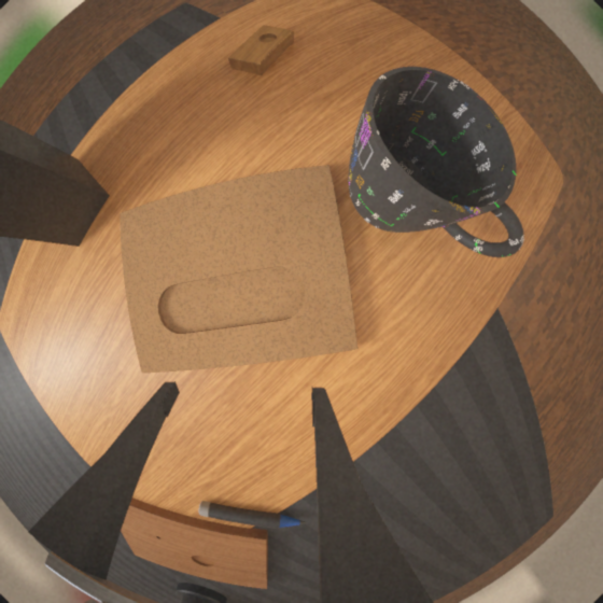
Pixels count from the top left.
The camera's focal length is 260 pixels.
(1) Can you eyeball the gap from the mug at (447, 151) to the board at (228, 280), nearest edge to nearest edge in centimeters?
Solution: 1
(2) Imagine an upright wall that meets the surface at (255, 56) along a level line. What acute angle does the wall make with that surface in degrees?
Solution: 89
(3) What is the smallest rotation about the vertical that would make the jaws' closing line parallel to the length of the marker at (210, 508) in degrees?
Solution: 6
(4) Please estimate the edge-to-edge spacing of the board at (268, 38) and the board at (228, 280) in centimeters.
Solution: 11
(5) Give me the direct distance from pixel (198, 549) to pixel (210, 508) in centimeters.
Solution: 10
